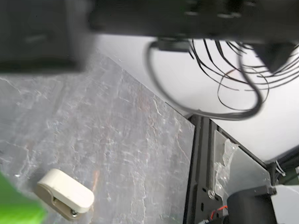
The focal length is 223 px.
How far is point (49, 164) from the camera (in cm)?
29.4
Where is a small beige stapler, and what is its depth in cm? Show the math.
Location: (65, 193)
Edges: (42, 177), (87, 211)
Size in pixels = √((87 - 42)² + (211 - 177)²) = 56 px
Actual size ≈ 6.4 cm
Depth = focal length · actual size / size in pixels = 223 · 6.4 / 56 = 25.5 cm
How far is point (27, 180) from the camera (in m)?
0.269
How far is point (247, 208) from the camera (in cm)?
29.8
